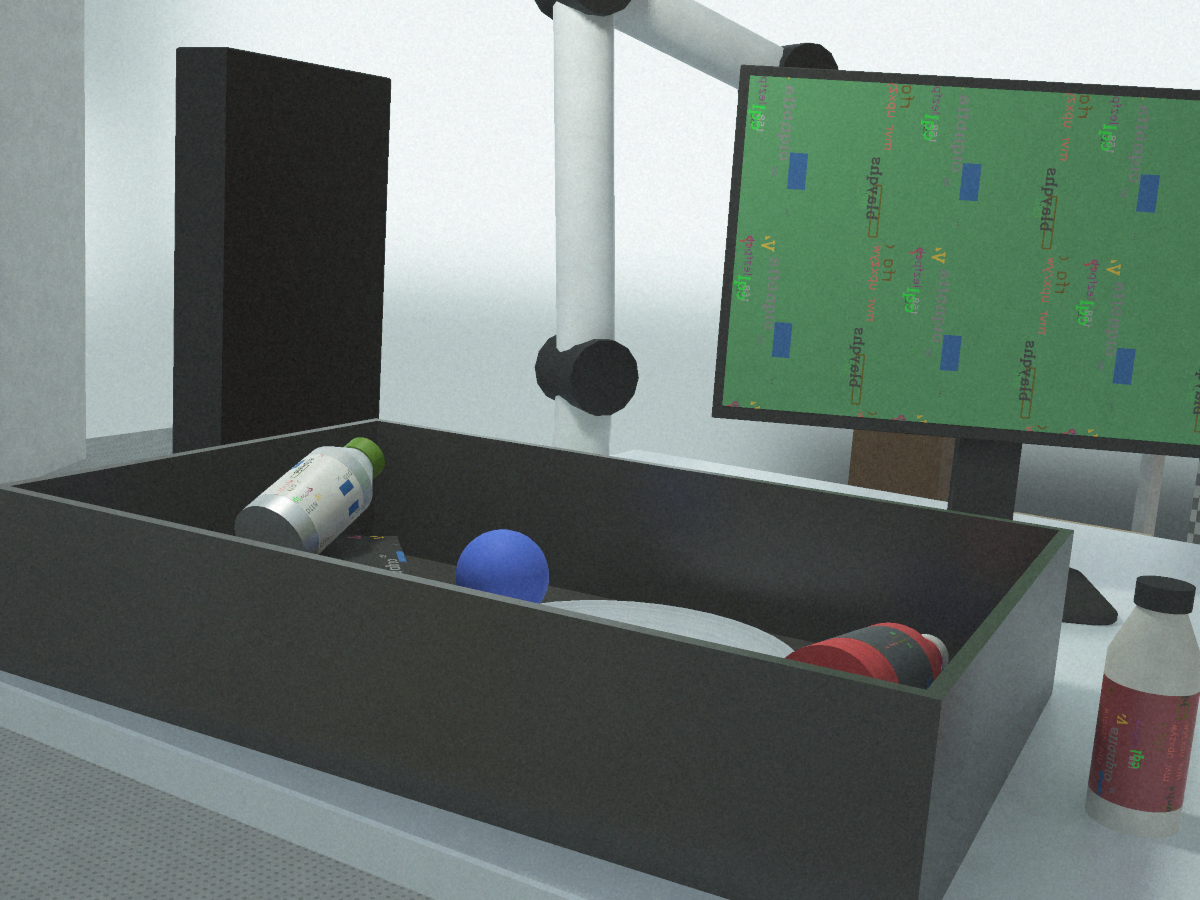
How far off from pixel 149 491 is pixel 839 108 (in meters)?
0.653

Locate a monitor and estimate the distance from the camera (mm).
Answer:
(966,269), 1145 mm

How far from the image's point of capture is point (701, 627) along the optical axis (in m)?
0.972

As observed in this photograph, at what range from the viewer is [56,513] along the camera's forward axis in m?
0.798

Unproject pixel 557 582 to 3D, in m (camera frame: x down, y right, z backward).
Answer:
(0.111, -0.036, -1.099)

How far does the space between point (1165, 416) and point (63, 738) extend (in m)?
0.916

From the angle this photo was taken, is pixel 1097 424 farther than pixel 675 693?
Yes

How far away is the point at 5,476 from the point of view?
4.991m

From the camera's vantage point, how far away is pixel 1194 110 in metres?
1.101

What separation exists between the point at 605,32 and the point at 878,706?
95.3cm

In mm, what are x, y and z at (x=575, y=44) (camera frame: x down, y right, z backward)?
(-416, -25, -1342)

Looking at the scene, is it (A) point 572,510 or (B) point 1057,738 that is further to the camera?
(A) point 572,510

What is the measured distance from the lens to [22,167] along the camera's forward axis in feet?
16.206

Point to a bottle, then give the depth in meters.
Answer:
(1147, 714), 0.702 meters

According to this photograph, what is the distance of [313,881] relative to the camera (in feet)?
7.562

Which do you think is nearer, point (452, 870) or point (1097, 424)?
point (452, 870)

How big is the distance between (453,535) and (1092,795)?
23.13 inches

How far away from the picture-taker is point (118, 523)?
2.541ft

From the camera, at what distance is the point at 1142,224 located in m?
1.121
